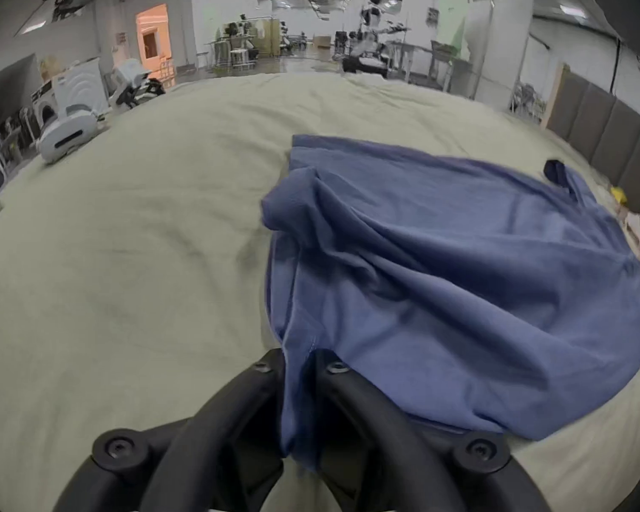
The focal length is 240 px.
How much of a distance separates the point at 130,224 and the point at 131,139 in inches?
10.56

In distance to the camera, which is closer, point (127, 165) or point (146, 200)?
point (146, 200)

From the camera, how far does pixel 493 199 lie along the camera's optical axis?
0.666 feet

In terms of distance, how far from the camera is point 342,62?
293.7 centimetres

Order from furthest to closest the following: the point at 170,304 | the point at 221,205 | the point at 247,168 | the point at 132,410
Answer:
1. the point at 247,168
2. the point at 221,205
3. the point at 170,304
4. the point at 132,410

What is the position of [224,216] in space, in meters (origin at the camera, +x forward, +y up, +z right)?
(0.169, 0.030, -0.071)

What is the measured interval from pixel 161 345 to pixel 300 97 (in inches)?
18.80

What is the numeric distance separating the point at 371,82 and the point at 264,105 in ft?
1.400

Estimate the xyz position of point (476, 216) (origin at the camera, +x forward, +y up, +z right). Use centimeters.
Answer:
(18.1, 3.3, 13.7)

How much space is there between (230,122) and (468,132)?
42.1 centimetres

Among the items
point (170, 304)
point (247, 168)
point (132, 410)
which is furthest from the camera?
point (247, 168)

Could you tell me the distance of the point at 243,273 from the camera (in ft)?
0.452

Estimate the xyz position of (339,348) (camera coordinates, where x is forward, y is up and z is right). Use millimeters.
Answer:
(112, -45, 10)

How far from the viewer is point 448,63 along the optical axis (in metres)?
2.604

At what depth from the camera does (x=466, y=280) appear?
5.15 inches

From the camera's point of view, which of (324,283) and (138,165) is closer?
(324,283)

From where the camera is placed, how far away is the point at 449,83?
9.878 feet

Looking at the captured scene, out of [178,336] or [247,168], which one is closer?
[178,336]

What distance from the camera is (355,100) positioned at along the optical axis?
1.365 ft

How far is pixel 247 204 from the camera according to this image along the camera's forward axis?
179mm

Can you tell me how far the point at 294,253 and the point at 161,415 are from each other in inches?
4.55

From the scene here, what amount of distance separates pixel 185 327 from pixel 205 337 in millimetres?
13

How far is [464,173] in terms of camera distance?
0.749ft
